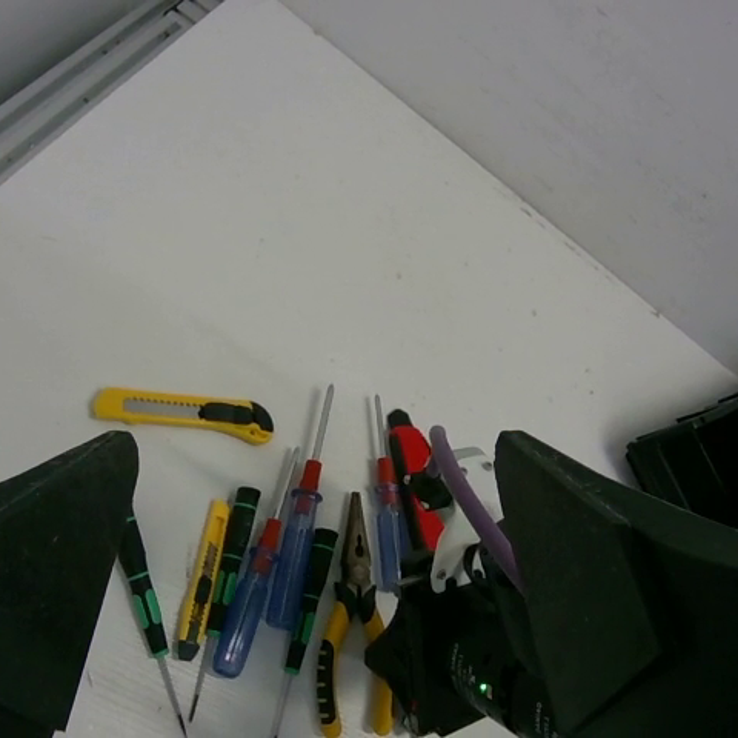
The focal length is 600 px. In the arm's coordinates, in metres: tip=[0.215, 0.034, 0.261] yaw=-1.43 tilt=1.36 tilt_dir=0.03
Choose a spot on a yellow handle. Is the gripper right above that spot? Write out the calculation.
Yellow handle: at (196, 611)
Going straight down, the gripper lands at: (133, 573)
Error right in the picture ≈ 0.042 m
Error up in the picture ≈ -0.020 m
Picture right, in the arm's axes = (cos(yaw), sin(yaw)) = (cos(-1.43), sin(-1.43)) = (0.140, -0.990)
Picture up, in the arm's axes = (-sin(yaw), cos(yaw)) = (0.990, 0.140)
Move = error right × picture right + error up × picture up = 0.042 × (0.140, -0.990) + (-0.020) × (0.990, 0.140) = (-0.014, -0.044) m
Target = tip + move = (0.215, 0.034) + (-0.014, -0.044) = (0.201, -0.010) m
Length of the move = √((-0.014)² + (-0.044)²) = 0.046 m
Lined up (within 0.02 m)? 0.046 ≥ 0.02, so no
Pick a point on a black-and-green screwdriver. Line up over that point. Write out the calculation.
Black-and-green screwdriver: at (134, 552)
Going straight down, the gripper lands at: (133, 573)
Error right in the picture ≈ 0.000 m
Error up in the picture ≈ 0.012 m
Picture right, in the arm's axes = (cos(yaw), sin(yaw)) = (cos(-1.43), sin(-1.43)) = (0.140, -0.990)
Picture up, in the arm's axes = (-sin(yaw), cos(yaw)) = (0.990, 0.140)
Move = error right × picture right + error up × picture up = 0.000 × (0.140, -0.990) + 0.012 × (0.990, 0.140) = (0.012, 0.002) m
Target = tip + move = (0.215, 0.034) + (0.012, 0.002) = (0.227, 0.036) m
Length of the move = √(0.012² + 0.002²) = 0.012 m
Already lined up (within 0.02 m)? 0.012 < 0.02, so yes
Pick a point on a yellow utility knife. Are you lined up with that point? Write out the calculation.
Yellow utility knife: at (243, 418)
Going straight down, the gripper lands at: (133, 573)
Error right in the picture ≈ 0.062 m
Error up in the picture ≈ 0.110 m
Picture right, in the arm's axes = (cos(yaw), sin(yaw)) = (cos(-1.43), sin(-1.43)) = (0.140, -0.990)
Picture up, in the arm's axes = (-sin(yaw), cos(yaw)) = (0.990, 0.140)
Move = error right × picture right + error up × picture up = 0.062 × (0.140, -0.990) + 0.110 × (0.990, 0.140) = (0.118, -0.046) m
Target = tip + move = (0.215, 0.034) + (0.118, -0.046) = (0.333, -0.012) m
Length of the move = √(0.118² + (-0.046)²) = 0.127 m
Lined up (within 0.02 m)? 0.127 ≥ 0.02, so no
